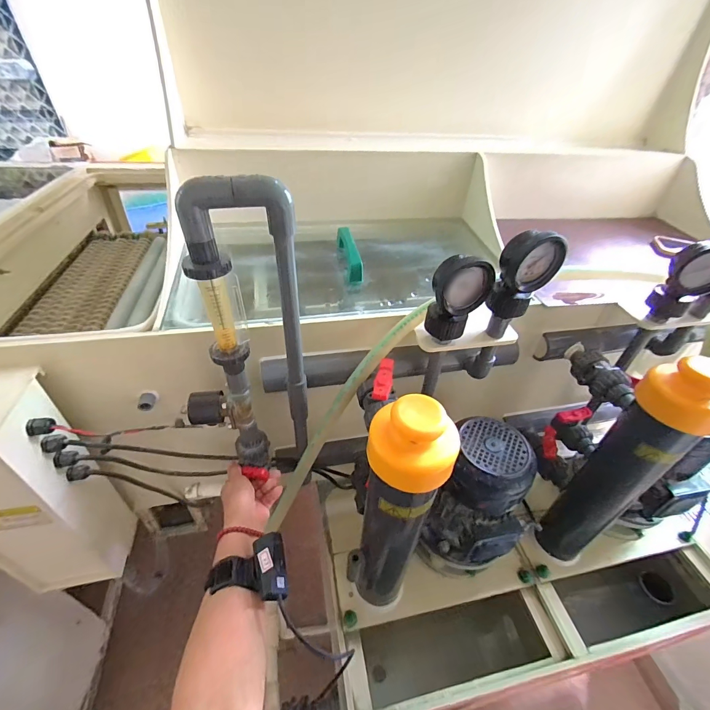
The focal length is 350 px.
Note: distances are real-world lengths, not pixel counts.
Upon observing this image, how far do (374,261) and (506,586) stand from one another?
2.333 feet

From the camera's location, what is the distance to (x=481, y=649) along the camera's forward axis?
760 millimetres

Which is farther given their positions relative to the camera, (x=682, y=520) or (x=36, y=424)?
(x=682, y=520)

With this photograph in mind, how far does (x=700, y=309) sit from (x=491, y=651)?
0.79 meters

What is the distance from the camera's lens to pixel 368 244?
776 mm

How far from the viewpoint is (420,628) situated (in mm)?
809

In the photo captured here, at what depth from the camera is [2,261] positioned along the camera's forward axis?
2.495ft

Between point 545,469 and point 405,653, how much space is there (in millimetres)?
520

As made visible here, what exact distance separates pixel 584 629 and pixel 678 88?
135.7cm

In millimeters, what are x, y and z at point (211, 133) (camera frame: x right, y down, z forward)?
(-309, -477, 758)

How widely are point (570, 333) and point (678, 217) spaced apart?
49.3 cm

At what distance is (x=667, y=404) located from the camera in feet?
1.57

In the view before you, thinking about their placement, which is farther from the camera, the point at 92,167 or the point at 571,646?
the point at 92,167

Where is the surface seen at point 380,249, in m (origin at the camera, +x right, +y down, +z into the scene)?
(0.054, -0.224, 0.750)

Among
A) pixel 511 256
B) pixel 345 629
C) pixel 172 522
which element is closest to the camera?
pixel 511 256

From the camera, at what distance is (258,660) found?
37.3 cm

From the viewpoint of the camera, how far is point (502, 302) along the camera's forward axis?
0.50m

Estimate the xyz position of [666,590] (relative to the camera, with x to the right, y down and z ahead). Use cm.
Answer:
(71.2, 53.8, 80.7)

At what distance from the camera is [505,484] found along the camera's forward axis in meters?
0.55

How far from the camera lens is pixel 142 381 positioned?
589 millimetres

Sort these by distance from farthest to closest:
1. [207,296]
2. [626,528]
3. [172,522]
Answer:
[172,522] > [626,528] > [207,296]

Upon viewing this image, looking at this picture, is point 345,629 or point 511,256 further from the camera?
point 345,629

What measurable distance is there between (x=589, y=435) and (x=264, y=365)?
24.11 inches
